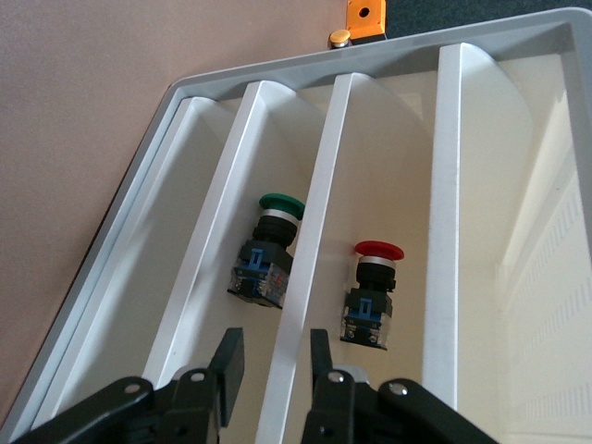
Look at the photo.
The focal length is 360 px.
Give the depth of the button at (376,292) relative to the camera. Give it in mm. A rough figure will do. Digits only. 264
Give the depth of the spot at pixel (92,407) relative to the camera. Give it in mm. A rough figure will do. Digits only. 100
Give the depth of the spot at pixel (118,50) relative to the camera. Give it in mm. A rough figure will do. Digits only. 252
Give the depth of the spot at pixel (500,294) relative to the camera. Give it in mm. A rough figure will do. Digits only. 427
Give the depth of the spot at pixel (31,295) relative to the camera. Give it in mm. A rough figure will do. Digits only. 203
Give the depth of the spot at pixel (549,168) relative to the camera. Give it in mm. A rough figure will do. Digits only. 261
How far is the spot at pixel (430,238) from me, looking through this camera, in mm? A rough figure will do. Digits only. 158
